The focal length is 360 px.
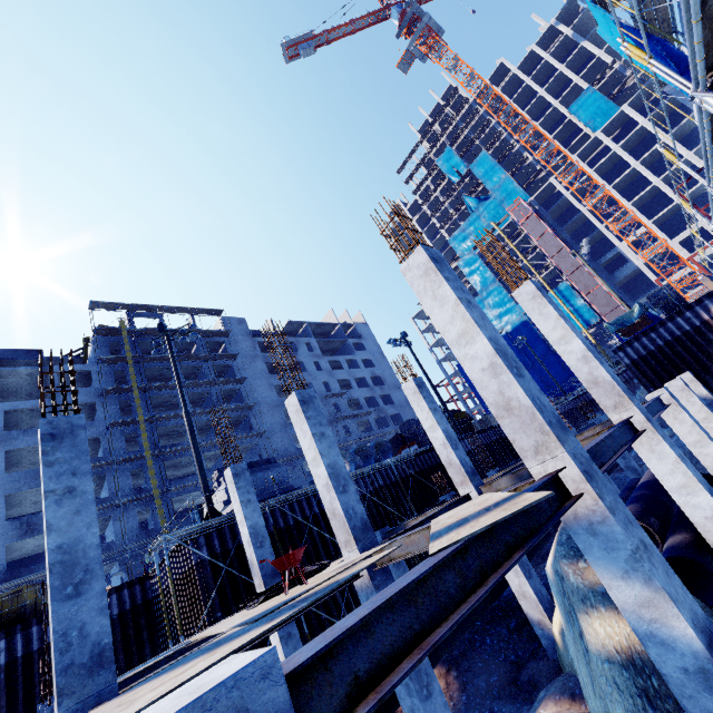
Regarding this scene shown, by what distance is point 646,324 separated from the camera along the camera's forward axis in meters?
23.3

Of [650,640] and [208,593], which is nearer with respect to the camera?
[650,640]

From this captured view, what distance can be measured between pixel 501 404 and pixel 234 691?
4.74m

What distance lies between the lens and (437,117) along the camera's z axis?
256ft

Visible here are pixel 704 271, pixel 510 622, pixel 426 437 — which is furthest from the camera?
pixel 704 271

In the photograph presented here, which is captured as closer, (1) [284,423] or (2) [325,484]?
(2) [325,484]

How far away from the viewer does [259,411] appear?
4797 centimetres

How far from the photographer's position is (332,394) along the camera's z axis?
55938 millimetres

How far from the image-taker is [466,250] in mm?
72750

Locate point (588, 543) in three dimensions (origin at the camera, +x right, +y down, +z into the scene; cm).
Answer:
(299, 240, 458)

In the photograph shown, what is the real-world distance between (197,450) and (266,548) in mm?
7668

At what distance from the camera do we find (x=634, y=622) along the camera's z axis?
4.26m

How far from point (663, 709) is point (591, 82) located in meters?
84.9

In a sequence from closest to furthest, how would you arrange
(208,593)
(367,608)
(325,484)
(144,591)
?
(367,608) < (325,484) < (208,593) < (144,591)

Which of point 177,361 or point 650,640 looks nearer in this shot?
point 650,640

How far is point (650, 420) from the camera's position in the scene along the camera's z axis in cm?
816

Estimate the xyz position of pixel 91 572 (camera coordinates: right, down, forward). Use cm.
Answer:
(-384, 313, 517)

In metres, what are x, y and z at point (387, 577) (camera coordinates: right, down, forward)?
(0.66, 4.79, 7.72)

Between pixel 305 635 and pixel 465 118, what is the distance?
91005 millimetres

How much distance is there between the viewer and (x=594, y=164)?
2287 inches

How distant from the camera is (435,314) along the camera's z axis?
20.2ft

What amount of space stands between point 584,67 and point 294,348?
70.2m

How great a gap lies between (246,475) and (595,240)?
6555 cm
